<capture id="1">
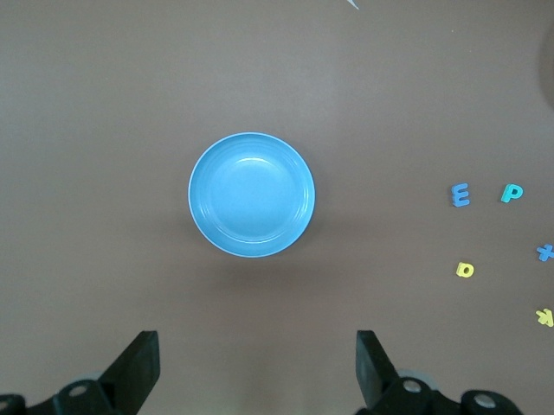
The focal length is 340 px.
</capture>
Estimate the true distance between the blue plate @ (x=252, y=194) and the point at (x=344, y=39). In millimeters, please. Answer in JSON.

{"answer_mm": 277}

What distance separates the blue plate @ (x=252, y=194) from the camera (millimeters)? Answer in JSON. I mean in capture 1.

{"answer_mm": 542}

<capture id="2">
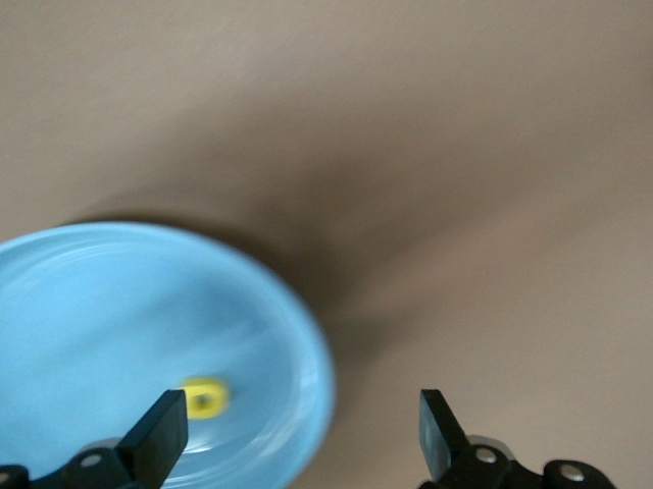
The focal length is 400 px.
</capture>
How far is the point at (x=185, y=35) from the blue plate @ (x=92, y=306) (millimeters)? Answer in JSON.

{"answer_mm": 136}

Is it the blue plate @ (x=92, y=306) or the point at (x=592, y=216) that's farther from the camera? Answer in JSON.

{"answer": "point at (x=592, y=216)"}

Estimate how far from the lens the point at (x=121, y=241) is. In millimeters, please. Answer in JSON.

{"answer_mm": 178}

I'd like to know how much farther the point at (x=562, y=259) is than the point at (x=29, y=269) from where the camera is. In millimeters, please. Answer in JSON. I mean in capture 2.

{"answer_mm": 58}

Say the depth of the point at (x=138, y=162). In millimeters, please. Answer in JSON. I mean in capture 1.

{"answer_mm": 536}

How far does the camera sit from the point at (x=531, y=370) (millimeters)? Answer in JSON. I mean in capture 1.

{"answer_mm": 614}

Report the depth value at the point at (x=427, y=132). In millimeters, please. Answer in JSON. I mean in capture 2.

{"answer_mm": 198}

